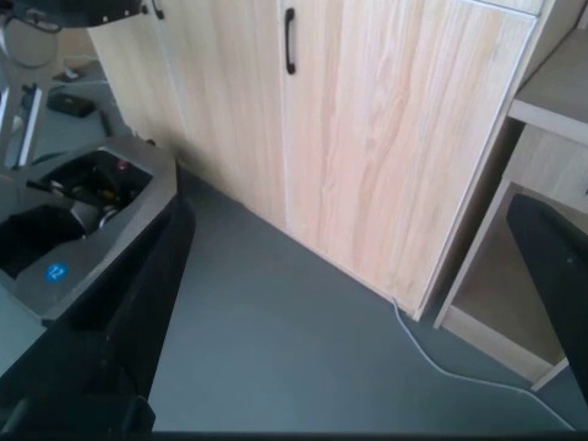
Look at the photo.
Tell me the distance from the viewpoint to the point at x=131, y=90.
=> I'd say 127.7 cm.
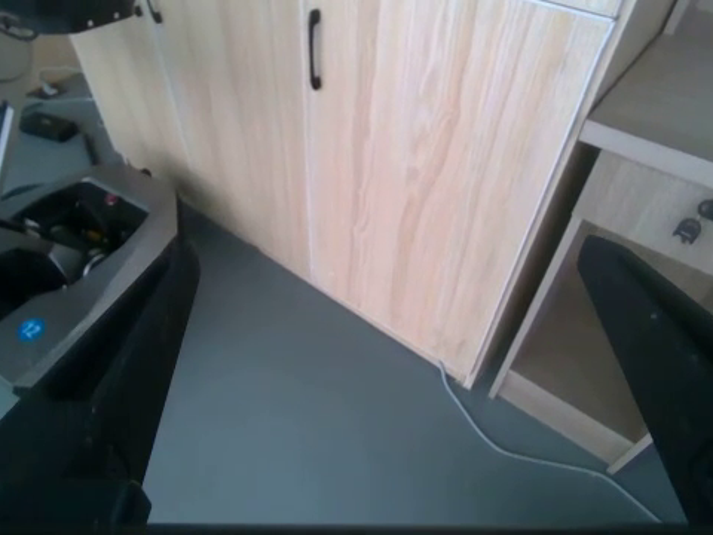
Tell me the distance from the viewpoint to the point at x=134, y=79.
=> I'd say 112.1 cm.
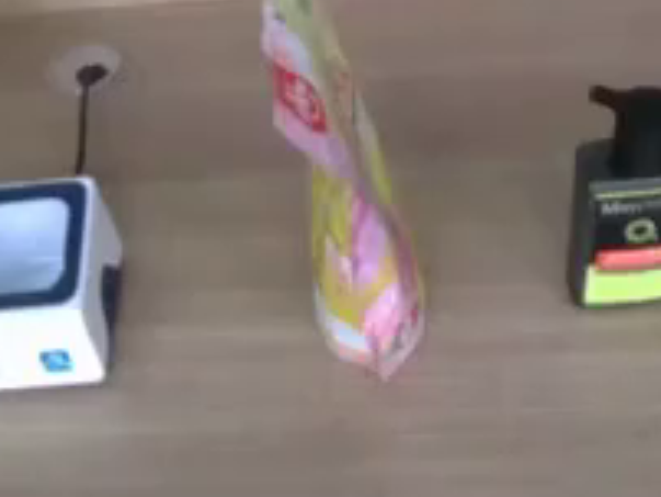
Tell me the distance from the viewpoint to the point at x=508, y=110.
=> I'd say 75.5 cm.
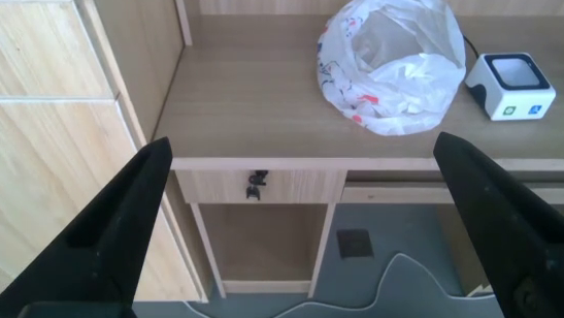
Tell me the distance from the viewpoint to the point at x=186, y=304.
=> I'd say 103.0 cm.
